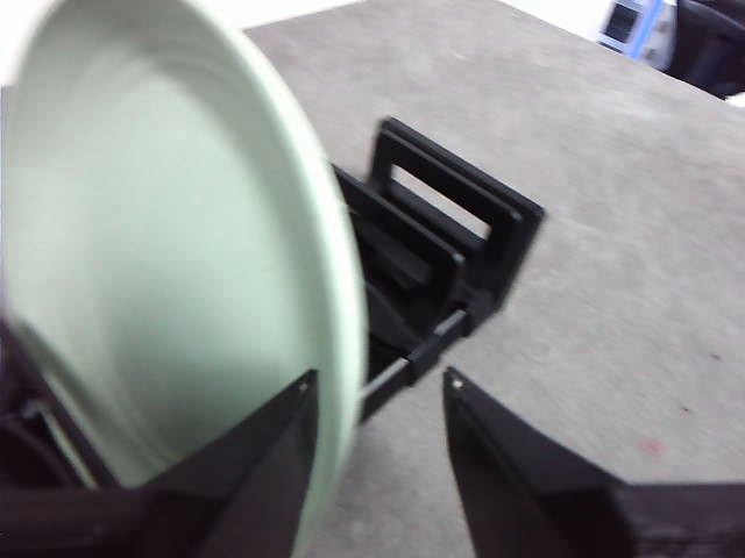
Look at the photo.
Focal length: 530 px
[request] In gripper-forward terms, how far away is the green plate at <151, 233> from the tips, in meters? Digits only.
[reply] 0.069
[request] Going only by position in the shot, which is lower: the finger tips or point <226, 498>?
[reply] point <226, 498>
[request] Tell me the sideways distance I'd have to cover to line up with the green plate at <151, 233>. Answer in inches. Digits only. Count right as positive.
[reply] -3.2
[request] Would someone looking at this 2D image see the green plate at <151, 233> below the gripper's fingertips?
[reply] no
